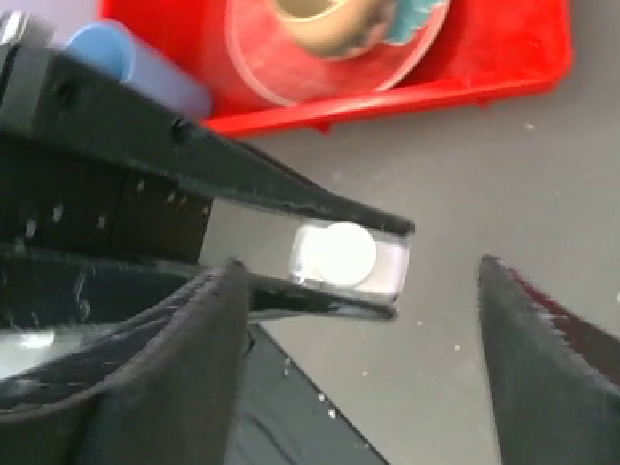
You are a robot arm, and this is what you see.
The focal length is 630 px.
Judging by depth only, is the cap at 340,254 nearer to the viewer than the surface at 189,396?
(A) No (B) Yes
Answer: (A)
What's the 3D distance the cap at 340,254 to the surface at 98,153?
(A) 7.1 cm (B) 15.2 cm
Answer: (A)
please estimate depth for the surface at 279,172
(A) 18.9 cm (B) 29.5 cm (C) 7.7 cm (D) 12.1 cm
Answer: (A)
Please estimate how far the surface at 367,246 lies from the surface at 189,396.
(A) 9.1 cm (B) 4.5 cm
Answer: (A)
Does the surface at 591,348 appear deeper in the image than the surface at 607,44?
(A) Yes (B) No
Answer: (B)
